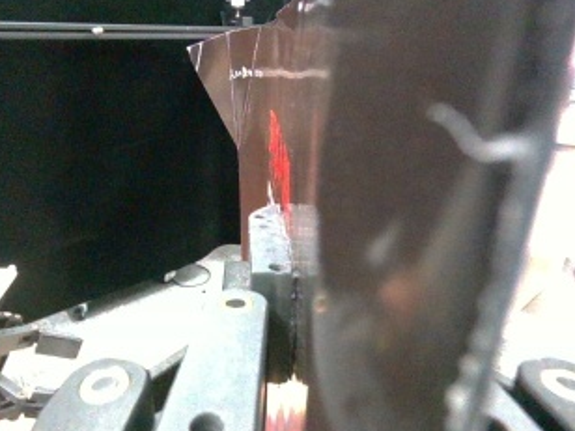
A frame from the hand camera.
Depth to pixel <4, 27>, please. -> The distance from the camera to pixel <4, 27> is 3.1 ft.
I'd like the distance from the camera to pixel <542, 284>. -> Along the camera's viewing axis, pixel <542, 284> is 5.3 ft out.
Tell me the distance from the viewpoint to pixel <79, 185>. -> The distance from the camera to pixel <79, 185> comes out to 4.1 ft.
How distant is pixel <542, 284> from pixel <4, 27>? -> A straight line from pixel <4, 27> to pixel <542, 284> would be 6.4 ft long.
Pixel <226, 153> is how far from the camera? -> The distance from the camera to pixel <226, 153> comes out to 5.2 ft.
Guess how far pixel <66, 75> is from the lens. -> Relative to the camera, pixel <66, 75> sits at a depth of 3.6 ft.
